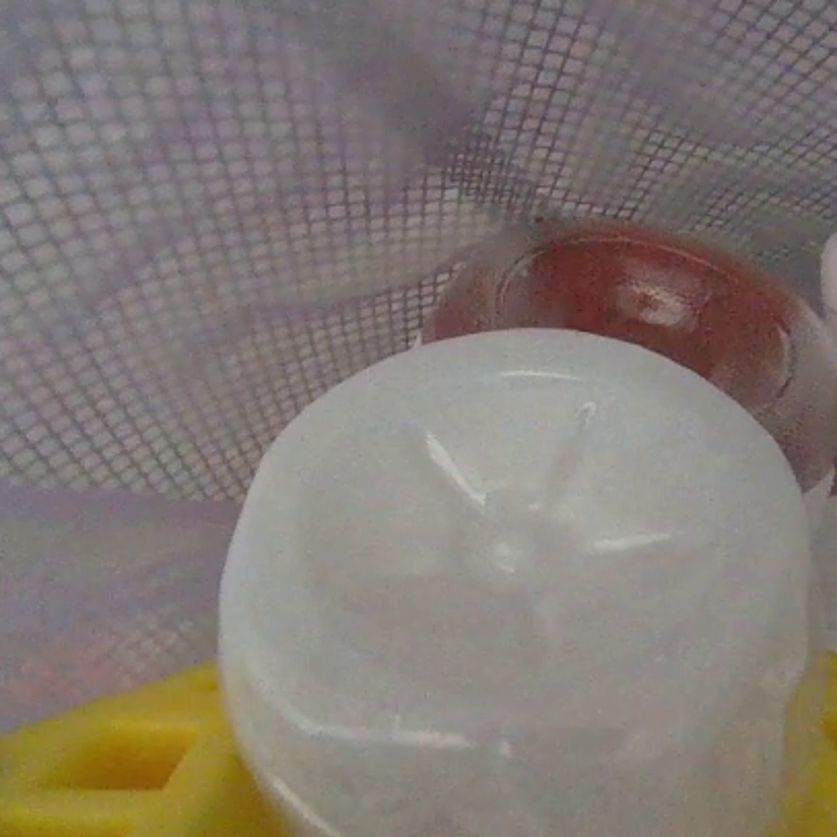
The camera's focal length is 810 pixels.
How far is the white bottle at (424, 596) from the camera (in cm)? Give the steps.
True size ≈ 5.0 cm
Edges: (219, 596), (807, 596)
Apparent size = 807 - 219 = 588 px
Depth = focal length · true size / apparent size = 810 · 5.0 / 588 = 6.9 cm
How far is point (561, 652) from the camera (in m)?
0.063
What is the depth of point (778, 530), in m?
0.070
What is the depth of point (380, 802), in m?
0.056
